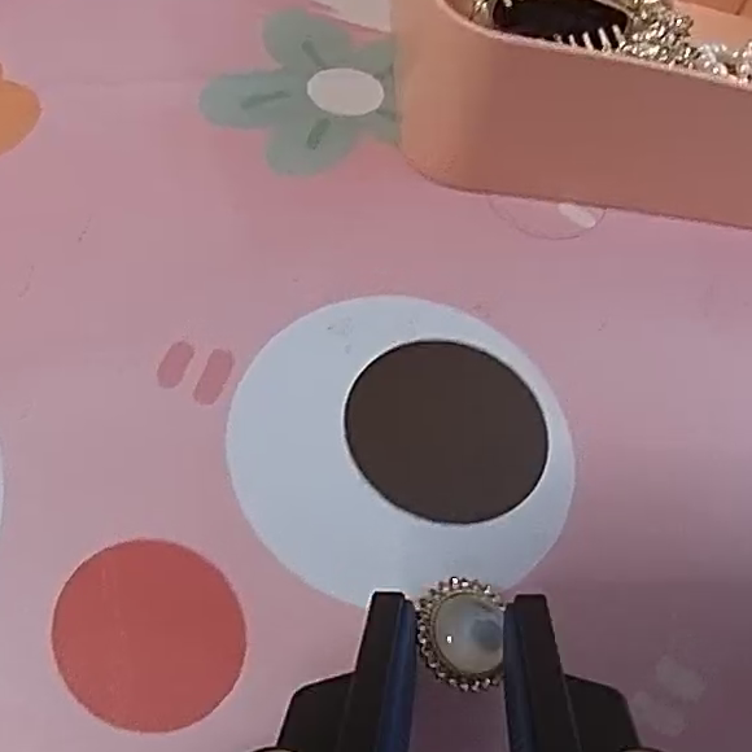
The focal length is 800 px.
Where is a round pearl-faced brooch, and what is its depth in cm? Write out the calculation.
Pixel: (462, 635)
Edges: (455, 686), (460, 578)
Apparent span = √((460 - 455)² + (686 - 578)²) = 108 px
Physical span ≈ 1.8 cm
Depth = focal length × physical span / apparent span = 800 × 1.8 / 108 = 13.3 cm
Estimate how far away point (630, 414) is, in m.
0.17
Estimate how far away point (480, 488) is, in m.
0.15
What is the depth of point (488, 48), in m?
0.16
